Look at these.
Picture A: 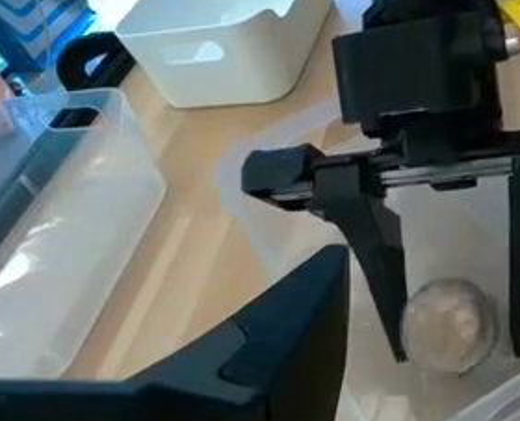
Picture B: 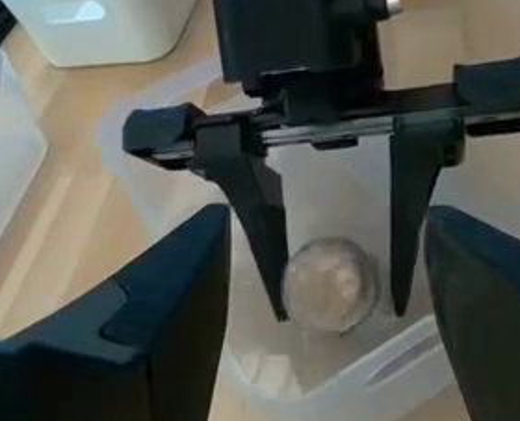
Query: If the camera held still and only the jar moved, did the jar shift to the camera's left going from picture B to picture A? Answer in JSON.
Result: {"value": "no"}
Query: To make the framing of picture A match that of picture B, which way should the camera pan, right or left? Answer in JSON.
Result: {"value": "right"}
